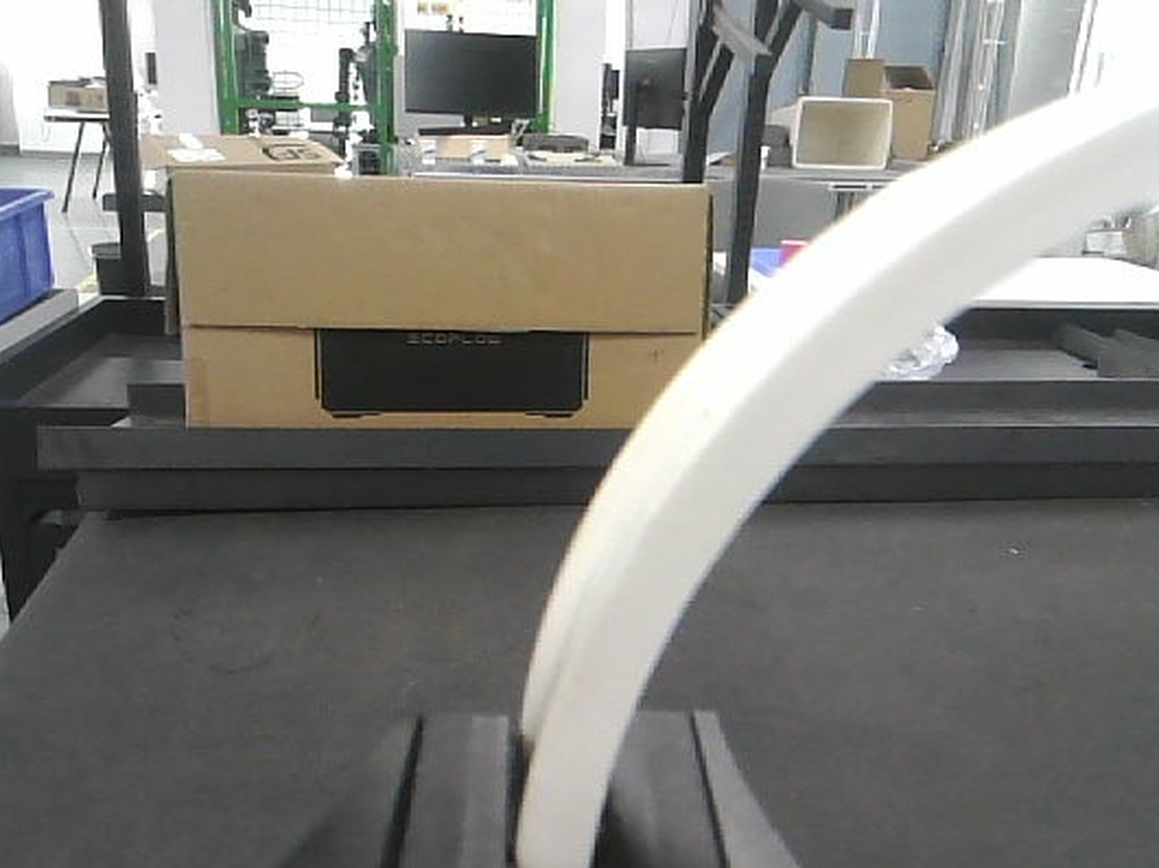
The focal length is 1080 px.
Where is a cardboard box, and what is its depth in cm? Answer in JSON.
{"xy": [368, 305], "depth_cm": 93.5}
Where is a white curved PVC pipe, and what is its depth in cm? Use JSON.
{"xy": [781, 370], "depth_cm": 8.0}
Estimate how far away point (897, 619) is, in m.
0.821
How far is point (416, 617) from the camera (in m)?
0.795
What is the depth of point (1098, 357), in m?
1.919
